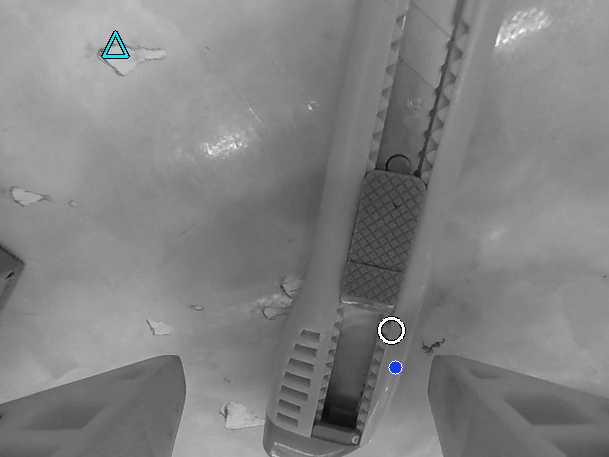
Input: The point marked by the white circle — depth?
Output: Roughly 0.092 m.
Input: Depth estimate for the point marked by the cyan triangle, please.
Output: Roughly 0.088 m.
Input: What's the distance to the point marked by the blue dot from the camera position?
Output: Roughly 0.097 m.
